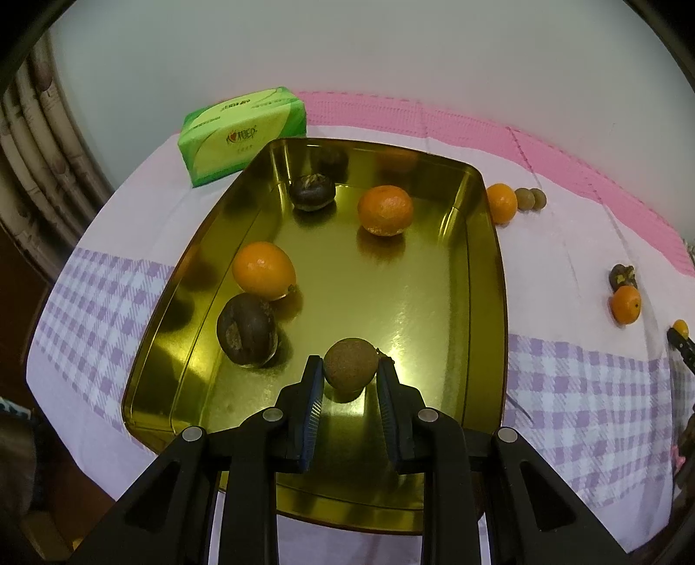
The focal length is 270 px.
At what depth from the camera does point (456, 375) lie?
0.149 metres

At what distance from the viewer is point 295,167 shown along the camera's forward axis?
21.7cm

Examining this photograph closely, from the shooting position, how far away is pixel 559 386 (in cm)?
14.0

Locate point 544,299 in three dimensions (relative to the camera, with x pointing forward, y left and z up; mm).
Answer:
(176, -160, -4)

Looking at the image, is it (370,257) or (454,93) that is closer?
(370,257)

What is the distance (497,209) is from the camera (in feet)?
0.648

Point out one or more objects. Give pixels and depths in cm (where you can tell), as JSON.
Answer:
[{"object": "gold metal tray", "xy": [486, 278], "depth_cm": 14.8}, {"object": "small round brown fruit", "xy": [350, 362], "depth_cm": 10.8}, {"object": "dark fruit", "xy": [623, 277]}, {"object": "green tissue pack", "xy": [241, 133], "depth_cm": 21.3}]

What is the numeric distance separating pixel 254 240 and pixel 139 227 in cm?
15.2

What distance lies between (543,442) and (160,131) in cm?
87.6

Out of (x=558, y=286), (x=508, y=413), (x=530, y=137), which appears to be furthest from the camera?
(x=530, y=137)

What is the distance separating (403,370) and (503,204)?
16.5 centimetres

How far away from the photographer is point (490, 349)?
0.405 feet

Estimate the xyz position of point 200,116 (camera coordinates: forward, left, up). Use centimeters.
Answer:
(20.9, 16.0, 19.1)

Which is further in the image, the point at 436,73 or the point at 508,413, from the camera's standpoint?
the point at 436,73

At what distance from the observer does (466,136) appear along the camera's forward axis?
0.993ft

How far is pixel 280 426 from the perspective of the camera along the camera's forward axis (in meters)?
0.071

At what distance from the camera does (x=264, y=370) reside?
15.0 centimetres

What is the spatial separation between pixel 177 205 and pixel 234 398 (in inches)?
8.16
